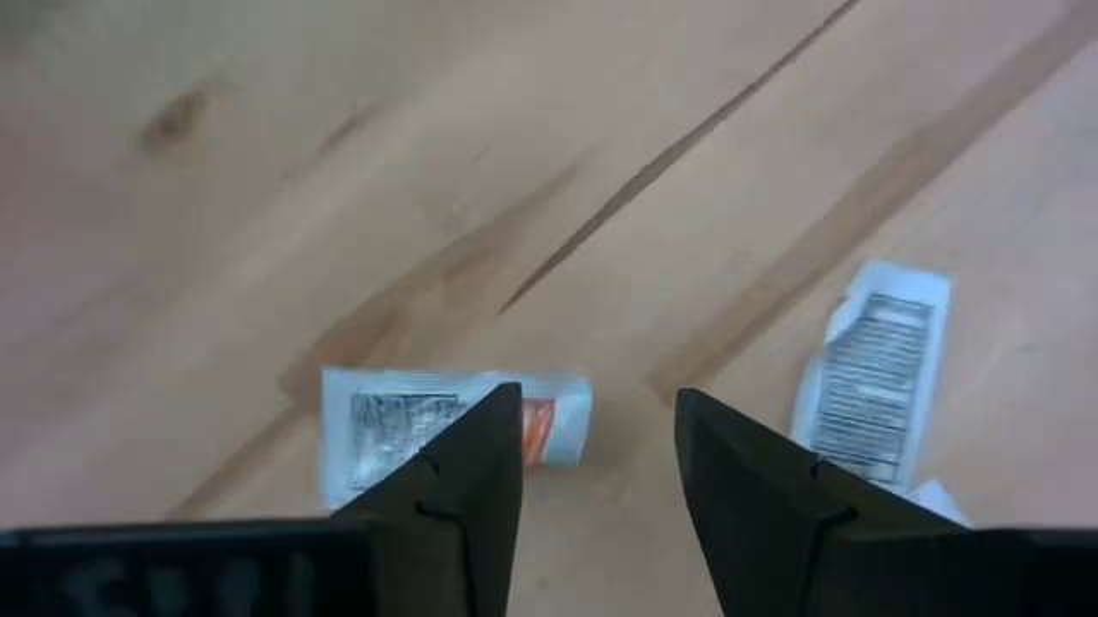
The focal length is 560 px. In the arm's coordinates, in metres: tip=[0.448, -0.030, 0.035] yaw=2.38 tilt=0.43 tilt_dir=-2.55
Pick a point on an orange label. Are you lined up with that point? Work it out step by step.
Orange label: pixel (539, 408)
Where the gripper would land: (589, 402)
Offset right in the picture ≈ -0.011 m
Offset up in the picture ≈ -0.001 m
Picture right, in the arm's axes = (cos(yaw), sin(yaw)) = (cos(2.38), sin(2.38)) = (-0.724, 0.690)
Picture up, in the arm's axes = (-sin(yaw), cos(yaw)) = (-0.690, -0.724)
Move = offset right × picture right + offset up × picture up = -0.011 × (-0.724, 0.690) + (-0.001) × (-0.690, -0.724) = (0.009, -0.007) m
Target = tip + move = (0.448, -0.030) + (0.009, -0.007) = (0.457, -0.037) m
Length of the move = √(0.009² + (-0.007)²) = 0.011 m
Lined up (within 0.02 m)? 0.011 < 0.02, so yes
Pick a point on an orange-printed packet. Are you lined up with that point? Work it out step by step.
Orange-printed packet: pixel (390, 408)
Where the gripper would land: (589, 402)
Offset right in the picture ≈ -0.046 m
Offset up in the picture ≈ -0.001 m
Picture right, in the arm's axes = (cos(yaw), sin(yaw)) = (cos(2.38), sin(2.38)) = (-0.724, 0.690)
Picture up, in the arm's axes = (-sin(yaw), cos(yaw)) = (-0.690, -0.724)
Move = offset right × picture right + offset up × picture up = -0.046 × (-0.724, 0.690) + (-0.001) × (-0.690, -0.724) = (0.034, -0.031) m
Target = tip + move = (0.448, -0.030) + (0.034, -0.031) = (0.482, -0.061) m
Length of the move = √(0.034² + (-0.031)²) = 0.046 m
Lined up (within 0.02 m)? 0.046 ≥ 0.02, so no
